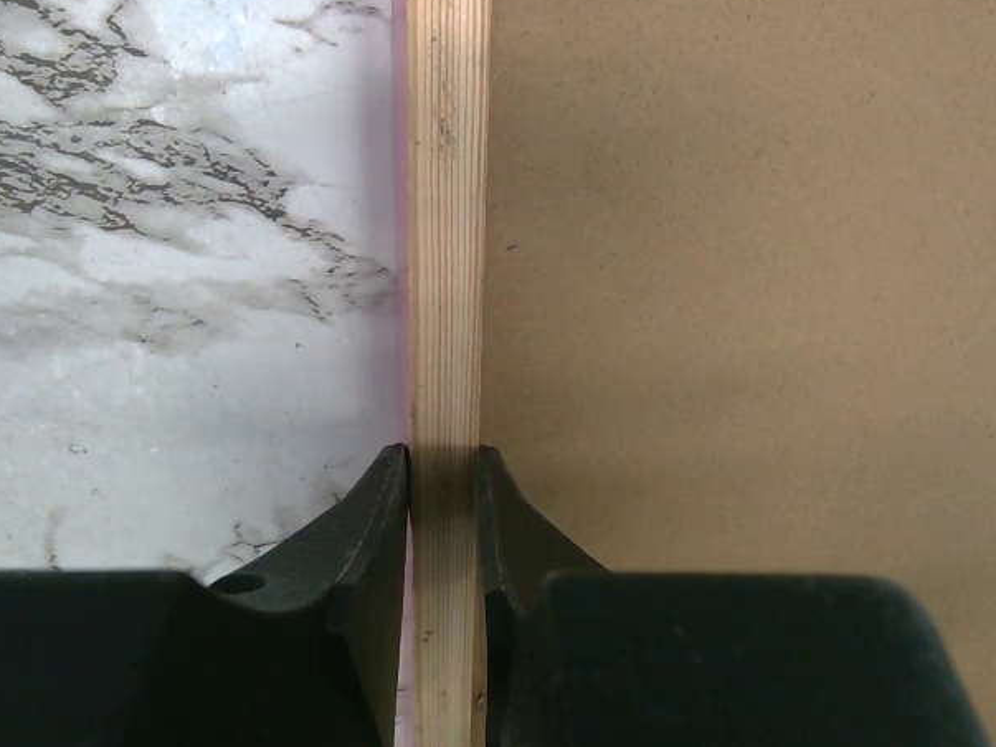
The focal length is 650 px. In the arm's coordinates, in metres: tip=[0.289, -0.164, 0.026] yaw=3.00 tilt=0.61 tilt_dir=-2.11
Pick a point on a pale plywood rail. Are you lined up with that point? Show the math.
Pale plywood rail: pixel (446, 9)
Spot straight below the gripper: (443, 462)
Offset right in the picture ≈ 0.002 m
Offset up in the picture ≈ 0.093 m
Picture right, in the arm's axes = (cos(yaw), sin(yaw)) = (cos(3.00), sin(3.00)) = (-0.990, 0.141)
Picture up, in the arm's axes = (-sin(yaw), cos(yaw)) = (-0.141, -0.990)
Move = offset right · picture right + offset up · picture up = 0.002 · (-0.990, 0.141) + 0.093 · (-0.141, -0.990) = (-0.015, -0.092) m
Goal = tip + move = (0.289, -0.164) + (-0.015, -0.092) = (0.274, -0.256) m
Length of the move = √((-0.015)² + (-0.092)²) = 0.093 m
Lined up (within 0.02 m)? 0.093 ≥ 0.02, so no
